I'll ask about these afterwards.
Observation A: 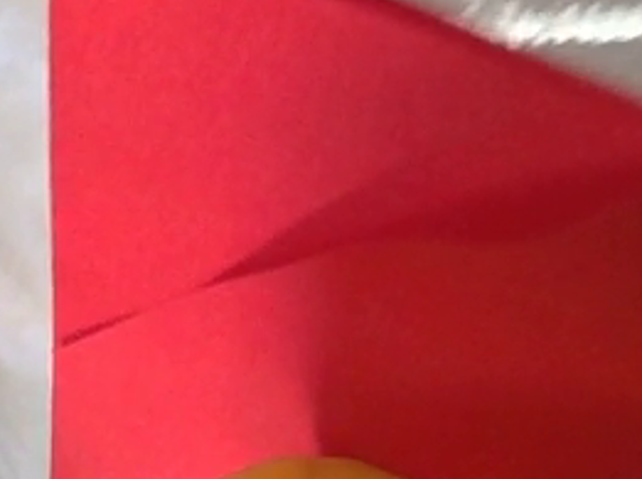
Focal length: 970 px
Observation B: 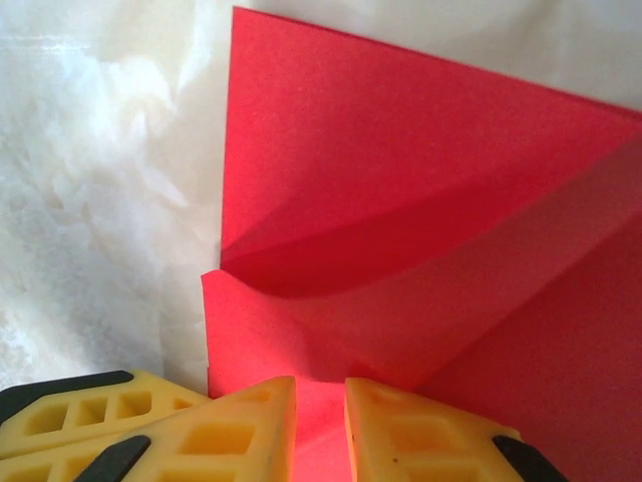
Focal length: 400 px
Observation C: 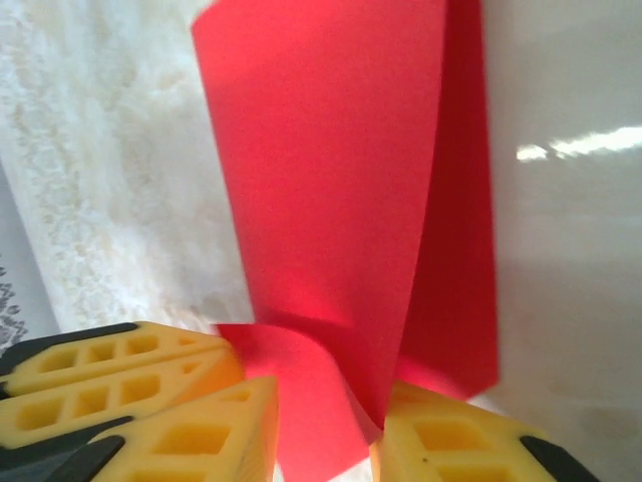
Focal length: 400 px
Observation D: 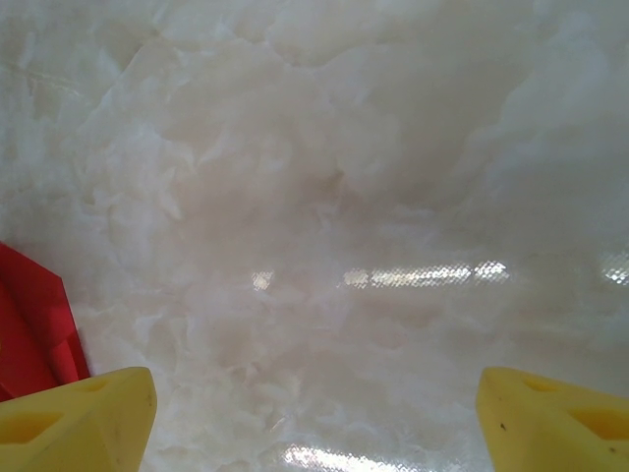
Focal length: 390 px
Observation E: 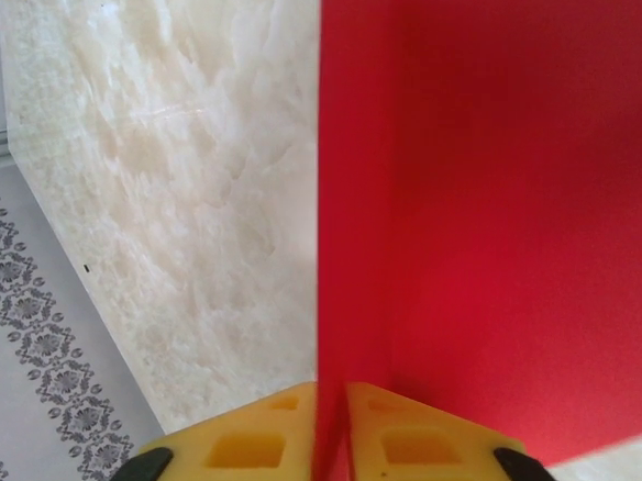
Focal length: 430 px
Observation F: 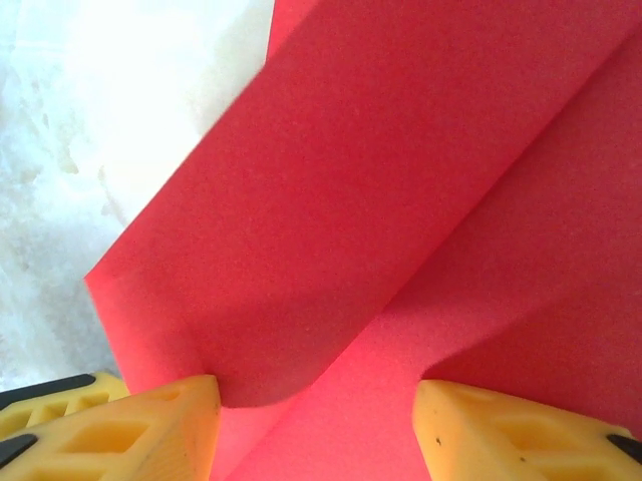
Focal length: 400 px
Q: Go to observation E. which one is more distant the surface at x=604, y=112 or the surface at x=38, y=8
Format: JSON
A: {"result": "surface at x=38, y=8"}
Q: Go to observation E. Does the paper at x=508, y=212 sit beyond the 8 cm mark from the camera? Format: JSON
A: {"result": true}
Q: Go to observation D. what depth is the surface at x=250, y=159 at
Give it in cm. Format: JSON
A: {"result_cm": 16.7}
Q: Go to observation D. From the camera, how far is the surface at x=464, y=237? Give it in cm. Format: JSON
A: {"result_cm": 12.6}
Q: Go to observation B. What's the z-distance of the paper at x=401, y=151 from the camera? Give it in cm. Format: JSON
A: {"result_cm": 6.6}
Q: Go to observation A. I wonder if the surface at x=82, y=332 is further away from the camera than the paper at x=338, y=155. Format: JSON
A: {"result": true}
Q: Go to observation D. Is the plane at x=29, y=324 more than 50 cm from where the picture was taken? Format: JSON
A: {"result": false}
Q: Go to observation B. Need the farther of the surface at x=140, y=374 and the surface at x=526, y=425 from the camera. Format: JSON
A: {"result": "surface at x=140, y=374"}
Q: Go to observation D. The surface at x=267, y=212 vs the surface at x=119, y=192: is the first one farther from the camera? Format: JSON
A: {"result": false}
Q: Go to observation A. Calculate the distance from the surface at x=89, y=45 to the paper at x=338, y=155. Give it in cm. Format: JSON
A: {"result_cm": 3.7}
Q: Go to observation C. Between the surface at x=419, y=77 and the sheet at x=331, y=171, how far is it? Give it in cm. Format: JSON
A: {"result_cm": 3.1}
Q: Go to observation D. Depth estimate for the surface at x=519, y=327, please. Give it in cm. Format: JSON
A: {"result_cm": 11.8}
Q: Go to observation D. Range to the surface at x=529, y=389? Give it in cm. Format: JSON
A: {"result_cm": 7.6}
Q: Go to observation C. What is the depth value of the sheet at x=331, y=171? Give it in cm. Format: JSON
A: {"result_cm": 9.8}
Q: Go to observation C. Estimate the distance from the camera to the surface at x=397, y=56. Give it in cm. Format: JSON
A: {"result_cm": 7.8}
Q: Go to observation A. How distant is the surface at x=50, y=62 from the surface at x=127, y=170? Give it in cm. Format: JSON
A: {"result_cm": 1.7}
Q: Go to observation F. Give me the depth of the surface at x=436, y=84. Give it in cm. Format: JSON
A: {"result_cm": 6.5}
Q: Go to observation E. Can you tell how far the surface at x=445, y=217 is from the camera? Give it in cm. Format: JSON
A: {"result_cm": 14.1}
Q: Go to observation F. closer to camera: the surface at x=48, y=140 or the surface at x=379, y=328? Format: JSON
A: {"result": "surface at x=379, y=328"}
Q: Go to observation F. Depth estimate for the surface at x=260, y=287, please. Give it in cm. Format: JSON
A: {"result_cm": 8.8}
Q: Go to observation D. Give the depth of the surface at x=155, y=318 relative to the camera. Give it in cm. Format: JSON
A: {"result_cm": 19.4}
